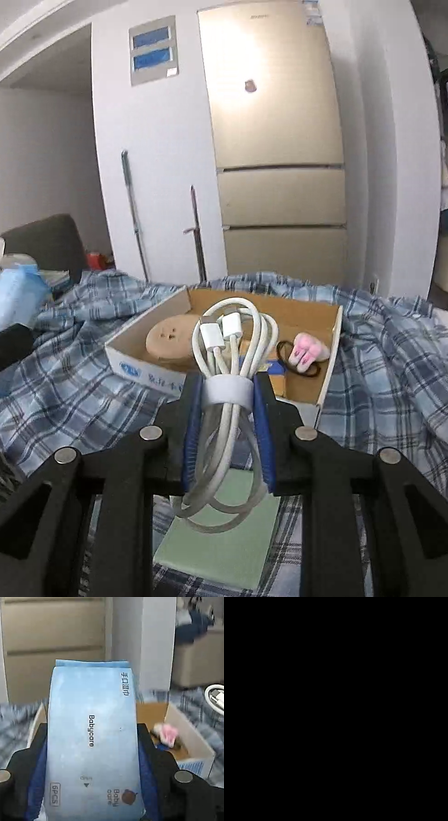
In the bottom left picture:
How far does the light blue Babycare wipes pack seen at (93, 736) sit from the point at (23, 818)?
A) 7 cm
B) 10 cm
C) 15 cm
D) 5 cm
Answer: D
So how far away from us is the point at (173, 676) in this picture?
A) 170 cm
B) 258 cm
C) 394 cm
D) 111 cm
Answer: A
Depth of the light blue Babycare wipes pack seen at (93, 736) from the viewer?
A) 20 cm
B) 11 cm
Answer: B
